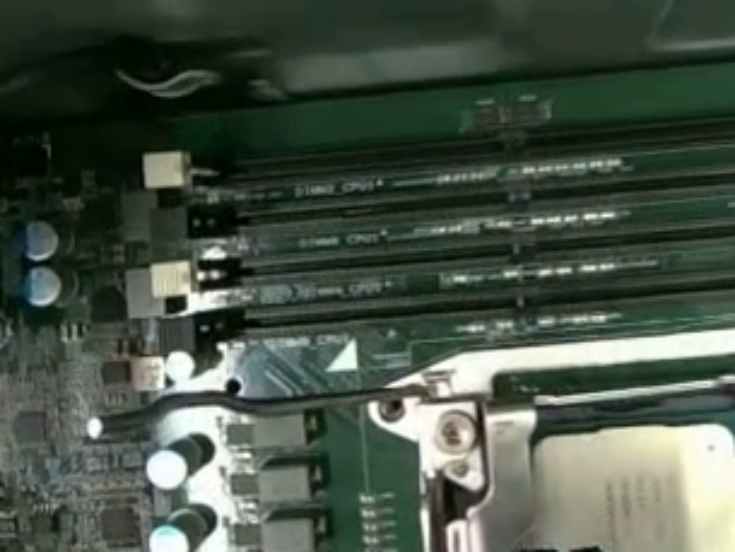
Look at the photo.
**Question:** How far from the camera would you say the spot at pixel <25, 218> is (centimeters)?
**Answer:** 20.7 cm.

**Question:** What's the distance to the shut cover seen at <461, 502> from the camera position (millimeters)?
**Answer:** 190 mm.

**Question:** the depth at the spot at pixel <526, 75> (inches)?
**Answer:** 7.4 in.

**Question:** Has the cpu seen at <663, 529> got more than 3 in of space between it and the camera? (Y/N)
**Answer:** Y.

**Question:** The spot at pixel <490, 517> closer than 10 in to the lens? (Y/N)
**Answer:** Y.

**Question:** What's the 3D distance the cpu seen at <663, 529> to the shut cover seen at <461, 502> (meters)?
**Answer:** 0.039 m.

